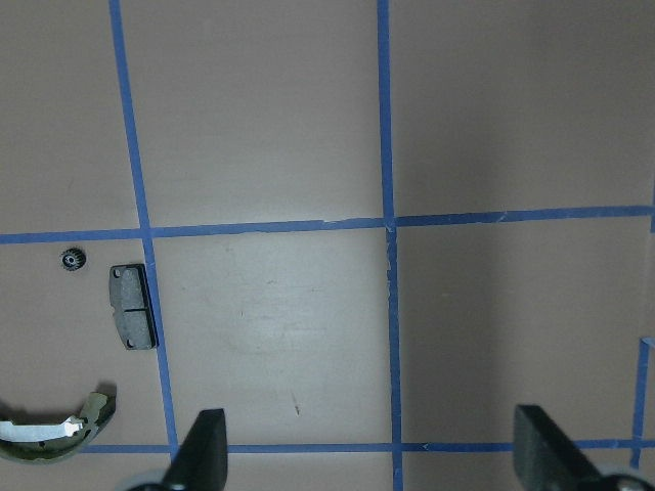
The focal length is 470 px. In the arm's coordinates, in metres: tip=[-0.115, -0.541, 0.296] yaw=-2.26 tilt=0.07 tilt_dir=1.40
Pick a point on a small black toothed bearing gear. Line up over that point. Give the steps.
Small black toothed bearing gear: pixel (74, 258)
Spot straight below the gripper: (365, 258)
Error right in the picture ≈ -0.291 m
Error up in the picture ≈ 0.005 m
Picture right, in the arm's axes = (cos(yaw), sin(yaw)) = (cos(-2.26), sin(-2.26)) = (-0.636, -0.772)
Picture up, in the arm's axes = (-sin(yaw), cos(yaw)) = (0.772, -0.636)
Move = error right · picture right + error up · picture up = -0.291 · (-0.636, -0.772) + 0.005 · (0.772, -0.636) = (0.189, 0.221) m
New position = tip + move = (-0.115, -0.541) + (0.189, 0.221) = (0.074, -0.320) m
Distance to move = √(0.189² + 0.221²) = 0.291 m
Lined up to begin with (within 0.02 m)? 0.291 ≥ 0.02, so no
